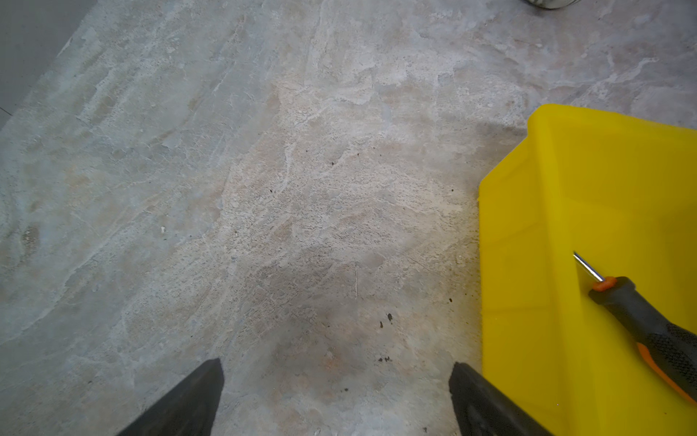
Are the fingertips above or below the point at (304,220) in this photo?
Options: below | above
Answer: below
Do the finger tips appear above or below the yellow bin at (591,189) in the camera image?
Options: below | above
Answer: below
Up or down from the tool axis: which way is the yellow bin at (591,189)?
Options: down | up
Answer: up
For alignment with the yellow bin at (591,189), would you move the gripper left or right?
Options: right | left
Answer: right
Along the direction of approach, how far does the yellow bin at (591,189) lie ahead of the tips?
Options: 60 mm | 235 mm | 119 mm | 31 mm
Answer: 119 mm
